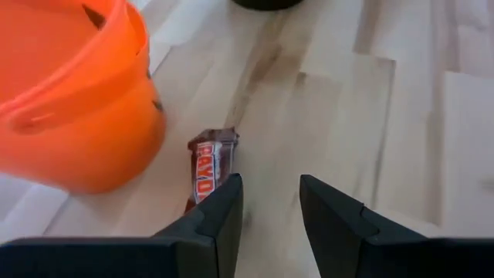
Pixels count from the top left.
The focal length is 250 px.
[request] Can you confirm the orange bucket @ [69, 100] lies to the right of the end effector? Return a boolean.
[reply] false
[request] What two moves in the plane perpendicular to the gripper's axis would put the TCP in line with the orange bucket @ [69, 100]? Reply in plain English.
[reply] The in-plane displacement from the gripper axis to the orange bucket @ [69, 100] amounts to 0.089 m to the left and 0.035 m up.
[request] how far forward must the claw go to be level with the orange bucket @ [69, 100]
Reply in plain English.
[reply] The forward distance from the fingertips along the approach axis to the orange bucket @ [69, 100] is 0.011 m.
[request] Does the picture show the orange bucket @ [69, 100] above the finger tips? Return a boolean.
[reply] True.
